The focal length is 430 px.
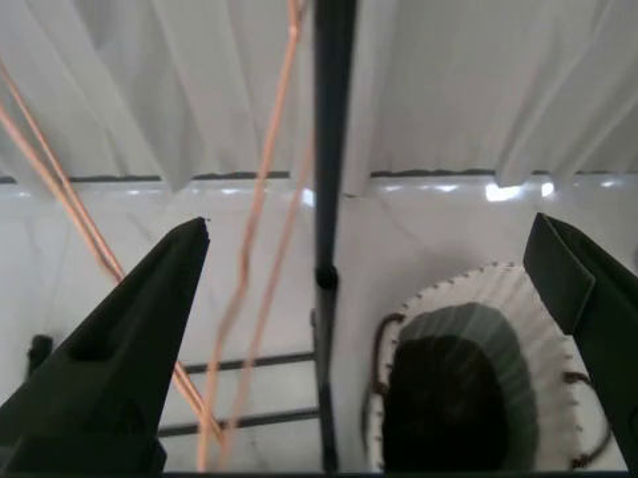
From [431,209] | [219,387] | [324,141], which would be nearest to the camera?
[324,141]

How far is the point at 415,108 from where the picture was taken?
1121 millimetres

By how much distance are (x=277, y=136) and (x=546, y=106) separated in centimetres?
71.9

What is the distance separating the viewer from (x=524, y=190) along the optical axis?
138.5 centimetres

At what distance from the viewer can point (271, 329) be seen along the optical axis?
1168mm

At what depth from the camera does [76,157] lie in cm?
127.6

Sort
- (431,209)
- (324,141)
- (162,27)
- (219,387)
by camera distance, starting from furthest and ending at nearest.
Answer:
(431,209) → (219,387) → (162,27) → (324,141)

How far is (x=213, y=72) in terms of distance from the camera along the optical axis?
1.034 metres

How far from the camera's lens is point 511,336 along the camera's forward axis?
0.874 metres

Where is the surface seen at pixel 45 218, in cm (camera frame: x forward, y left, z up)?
(129.3, 80.3, 6.0)

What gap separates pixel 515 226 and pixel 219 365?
3.165ft

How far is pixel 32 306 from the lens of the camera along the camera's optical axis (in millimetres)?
1182

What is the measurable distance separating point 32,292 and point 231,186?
618mm

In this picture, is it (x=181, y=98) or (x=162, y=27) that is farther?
(x=181, y=98)

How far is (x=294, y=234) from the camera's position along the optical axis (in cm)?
129.4

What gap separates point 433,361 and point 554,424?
381 mm

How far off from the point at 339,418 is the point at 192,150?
837 mm

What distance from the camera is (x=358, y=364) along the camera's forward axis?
3.709 ft

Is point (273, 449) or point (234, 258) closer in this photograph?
point (273, 449)

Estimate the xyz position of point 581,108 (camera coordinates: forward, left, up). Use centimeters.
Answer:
(109.7, -68.6, 34.2)

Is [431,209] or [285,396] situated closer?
[285,396]

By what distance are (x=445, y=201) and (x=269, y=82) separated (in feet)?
2.153

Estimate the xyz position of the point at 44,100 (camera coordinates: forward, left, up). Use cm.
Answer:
(108.9, 68.1, 34.5)
